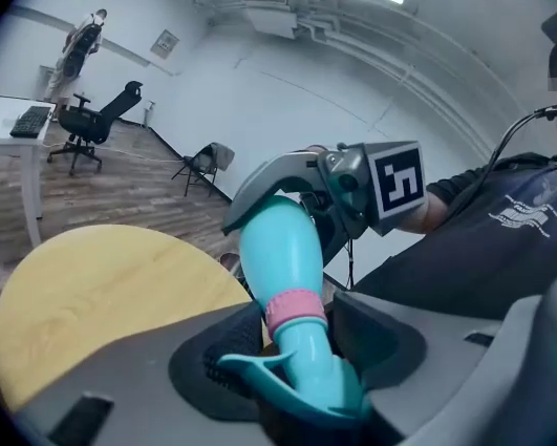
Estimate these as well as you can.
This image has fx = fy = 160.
Distance of pixel (264, 118) from camera < 4 feet?
Nope.

please estimate depth for pixel (440, 153)
Approx. 5.1 feet.

Tell me the distance from the viewpoint to pixel (341, 118).
Approx. 6.5 feet.

Of pixel (171, 145) and pixel (249, 147), which one is farther from the camera?
Pixel (171, 145).

Distance of pixel (171, 145) relative to pixel (341, 118)?
Approx. 12.0 feet.

What is the depth value of pixel (202, 167)?
Approx. 7.1 feet.

Estimate the real-world distance between pixel (221, 80) and pixel (440, 153).
Approx. 13.8 feet.

distance from camera to pixel (221, 80)?
Approx. 8.2 feet.

